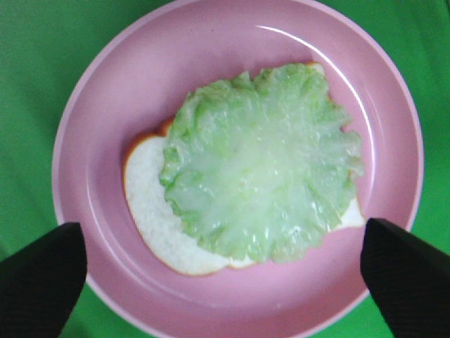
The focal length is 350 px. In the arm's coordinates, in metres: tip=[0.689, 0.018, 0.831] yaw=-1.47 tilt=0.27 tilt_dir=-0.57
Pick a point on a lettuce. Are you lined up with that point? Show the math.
Lettuce: pixel (260, 162)
Where the gripper would land: (198, 190)
Offset right in the image: about 0.035 m
Offset up in the image: about 0.016 m
Image right, in the arm's axes = (cos(yaw), sin(yaw)) = (cos(-1.47), sin(-1.47)) = (0.101, -0.995)
Image up, in the arm's axes = (-sin(yaw), cos(yaw)) = (0.995, 0.101)
Move = offset right * image right + offset up * image up = 0.035 * (0.101, -0.995) + 0.016 * (0.995, 0.101) = (0.019, -0.033) m
New position = tip + move = (0.689, 0.018) + (0.019, -0.033) = (0.708, -0.015) m
Distance to move = sqrt(0.019^2 + (-0.033)^2) = 0.038 m
Lined up (within 0.02 m)? 0.038 >= 0.02, so no
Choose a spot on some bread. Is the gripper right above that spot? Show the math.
Bread: pixel (155, 214)
Where the gripper would land: (198, 190)
Offset right in the image: about -0.024 m
Offset up in the image: about -0.015 m
Image right, in the arm's axes = (cos(yaw), sin(yaw)) = (cos(-1.47), sin(-1.47)) = (0.101, -0.995)
Image up, in the arm's axes = (-sin(yaw), cos(yaw)) = (0.995, 0.101)
Move = offset right * image right + offset up * image up = -0.024 * (0.101, -0.995) + (-0.015) * (0.995, 0.101) = (-0.017, 0.022) m
New position = tip + move = (0.689, 0.018) + (-0.017, 0.022) = (0.672, 0.040) m
Distance to move = sqrt((-0.017)^2 + 0.022^2) = 0.028 m
Lined up (within 0.02 m)? 0.028 >= 0.02, so no
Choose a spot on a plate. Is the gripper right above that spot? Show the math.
Plate: pixel (105, 105)
Where the gripper would land: (198, 190)
Offset right in the image: about -0.050 m
Offset up in the image: about 0.045 m
Image right, in the arm's axes = (cos(yaw), sin(yaw)) = (cos(-1.47), sin(-1.47)) = (0.101, -0.995)
Image up, in the arm's axes = (-sin(yaw), cos(yaw)) = (0.995, 0.101)
Move = offset right * image right + offset up * image up = -0.050 * (0.101, -0.995) + 0.045 * (0.995, 0.101) = (0.040, 0.054) m
New position = tip + move = (0.689, 0.018) + (0.040, 0.054) = (0.729, 0.072) m
Distance to move = sqrt(0.040^2 + 0.054^2) = 0.067 m
Lined up (within 0.02 m)? 0.067 >= 0.02, so no
